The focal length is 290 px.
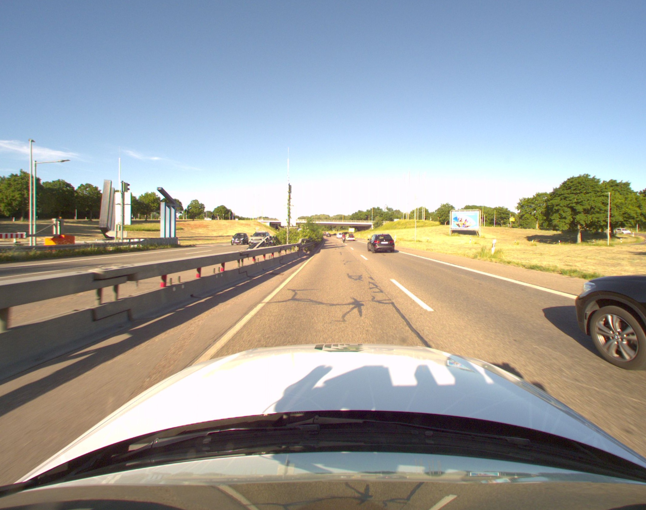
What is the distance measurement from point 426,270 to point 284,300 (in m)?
6.76

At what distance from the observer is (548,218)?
6406cm

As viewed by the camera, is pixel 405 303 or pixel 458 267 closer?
pixel 405 303

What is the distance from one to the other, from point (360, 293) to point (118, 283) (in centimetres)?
497

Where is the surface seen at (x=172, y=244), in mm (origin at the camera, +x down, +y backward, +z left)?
(-1122, -30988, 15494)

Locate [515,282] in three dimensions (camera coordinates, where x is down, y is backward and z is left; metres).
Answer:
(0.79, -8.45, -5.65)

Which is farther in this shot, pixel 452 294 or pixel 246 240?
pixel 246 240

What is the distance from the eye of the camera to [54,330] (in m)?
3.85

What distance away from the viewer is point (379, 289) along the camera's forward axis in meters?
7.88

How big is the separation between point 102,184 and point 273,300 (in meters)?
70.5

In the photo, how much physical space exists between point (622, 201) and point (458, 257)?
68.3 meters

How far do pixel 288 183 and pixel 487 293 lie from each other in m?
20.8

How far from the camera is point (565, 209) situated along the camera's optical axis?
183 ft

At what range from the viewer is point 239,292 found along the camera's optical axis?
766 cm

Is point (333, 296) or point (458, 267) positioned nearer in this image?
point (333, 296)

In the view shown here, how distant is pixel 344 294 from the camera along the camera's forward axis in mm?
7417

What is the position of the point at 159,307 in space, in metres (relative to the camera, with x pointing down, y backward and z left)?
(0.97, -5.78, 3.09)

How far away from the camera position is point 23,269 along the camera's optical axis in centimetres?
1175

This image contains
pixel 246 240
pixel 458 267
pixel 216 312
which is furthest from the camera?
pixel 246 240

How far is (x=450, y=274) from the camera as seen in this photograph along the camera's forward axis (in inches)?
412

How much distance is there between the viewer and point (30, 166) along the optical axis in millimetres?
23538

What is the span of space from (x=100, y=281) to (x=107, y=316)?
59 cm

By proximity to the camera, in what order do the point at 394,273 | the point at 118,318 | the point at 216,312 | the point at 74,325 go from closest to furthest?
the point at 74,325 → the point at 118,318 → the point at 216,312 → the point at 394,273
